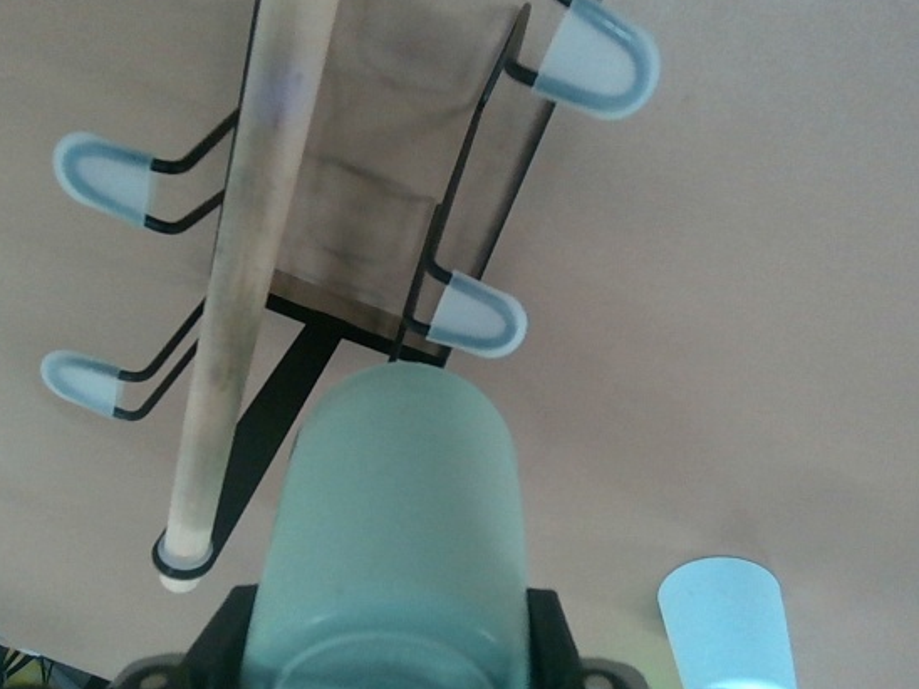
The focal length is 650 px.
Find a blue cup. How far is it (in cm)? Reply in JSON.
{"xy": [388, 666], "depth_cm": 11.6}
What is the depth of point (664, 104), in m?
0.273
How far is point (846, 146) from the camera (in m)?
0.271
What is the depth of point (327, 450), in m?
0.158
